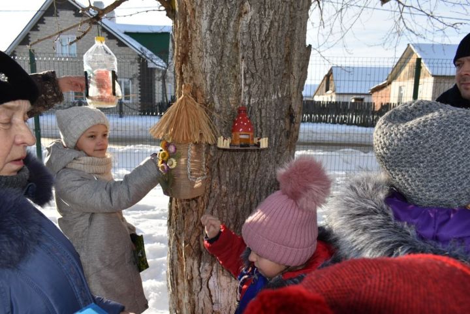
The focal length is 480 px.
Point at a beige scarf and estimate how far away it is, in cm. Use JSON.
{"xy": [93, 166], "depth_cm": 194.4}
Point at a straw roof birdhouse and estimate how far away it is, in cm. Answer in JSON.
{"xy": [183, 146], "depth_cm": 160.7}
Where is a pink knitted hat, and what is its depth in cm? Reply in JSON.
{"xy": [290, 214], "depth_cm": 150.4}
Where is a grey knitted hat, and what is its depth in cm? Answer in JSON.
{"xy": [78, 123], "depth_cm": 195.2}
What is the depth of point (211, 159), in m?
1.702
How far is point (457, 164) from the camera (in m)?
1.264
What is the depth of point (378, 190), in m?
1.425
